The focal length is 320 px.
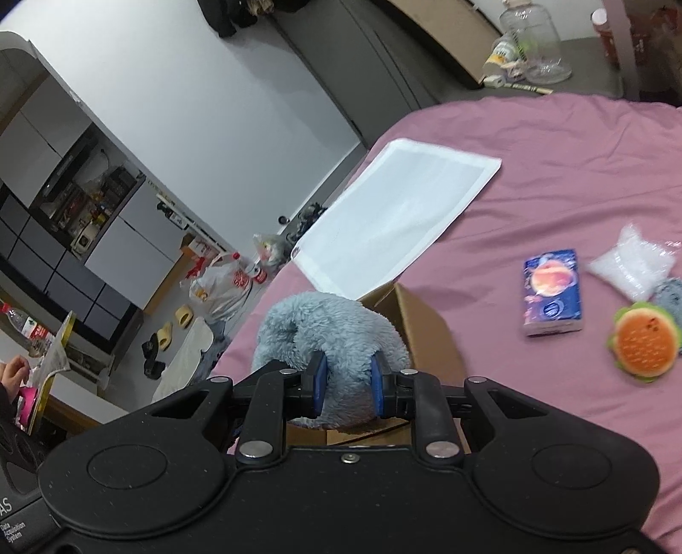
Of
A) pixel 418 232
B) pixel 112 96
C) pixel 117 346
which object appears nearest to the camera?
pixel 418 232

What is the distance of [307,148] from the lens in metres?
1.461

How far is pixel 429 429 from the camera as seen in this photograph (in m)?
0.064

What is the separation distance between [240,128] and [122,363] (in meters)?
2.140

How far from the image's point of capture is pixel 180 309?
171.8 centimetres

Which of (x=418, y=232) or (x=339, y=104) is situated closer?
(x=418, y=232)

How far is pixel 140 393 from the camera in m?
1.595

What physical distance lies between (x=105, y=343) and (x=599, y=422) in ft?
10.954

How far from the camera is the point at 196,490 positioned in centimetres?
4.1

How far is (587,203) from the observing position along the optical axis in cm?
26.2

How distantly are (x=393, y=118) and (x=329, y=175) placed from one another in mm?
438

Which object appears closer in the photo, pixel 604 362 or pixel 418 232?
pixel 604 362

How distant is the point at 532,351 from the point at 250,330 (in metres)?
0.402

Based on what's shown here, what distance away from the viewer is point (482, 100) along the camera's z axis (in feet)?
1.571

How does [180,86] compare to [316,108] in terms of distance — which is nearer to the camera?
[180,86]

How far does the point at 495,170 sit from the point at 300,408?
1.276 feet

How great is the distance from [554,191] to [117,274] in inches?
101.93

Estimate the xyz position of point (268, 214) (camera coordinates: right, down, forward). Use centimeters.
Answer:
(-38.1, -30.9, 143.5)

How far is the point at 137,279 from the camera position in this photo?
80.98 inches

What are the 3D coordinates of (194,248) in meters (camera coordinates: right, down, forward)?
(-0.900, -0.190, 1.681)

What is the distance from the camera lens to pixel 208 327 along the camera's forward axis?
1477 mm

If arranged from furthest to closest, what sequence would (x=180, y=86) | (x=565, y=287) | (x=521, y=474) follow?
1. (x=180, y=86)
2. (x=565, y=287)
3. (x=521, y=474)

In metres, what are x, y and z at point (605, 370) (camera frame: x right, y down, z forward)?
(0.192, 0.067, 0.176)
